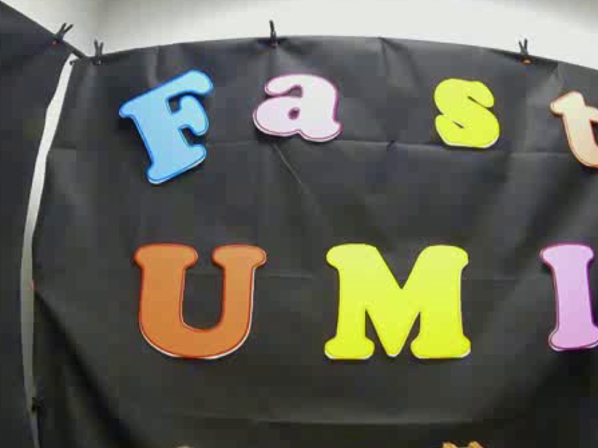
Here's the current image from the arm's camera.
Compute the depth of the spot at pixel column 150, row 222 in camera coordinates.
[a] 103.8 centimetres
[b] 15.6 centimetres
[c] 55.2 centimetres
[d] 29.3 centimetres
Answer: [a]
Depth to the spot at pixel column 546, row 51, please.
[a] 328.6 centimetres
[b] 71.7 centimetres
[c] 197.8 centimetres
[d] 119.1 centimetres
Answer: [d]
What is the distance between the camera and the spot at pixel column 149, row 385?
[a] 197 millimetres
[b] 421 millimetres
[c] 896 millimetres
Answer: [c]
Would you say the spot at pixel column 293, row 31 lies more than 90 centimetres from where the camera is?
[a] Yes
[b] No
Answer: [a]
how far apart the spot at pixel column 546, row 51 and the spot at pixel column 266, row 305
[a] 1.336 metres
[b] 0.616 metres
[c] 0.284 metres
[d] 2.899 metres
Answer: [a]
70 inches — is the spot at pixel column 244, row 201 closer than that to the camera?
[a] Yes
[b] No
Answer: [a]
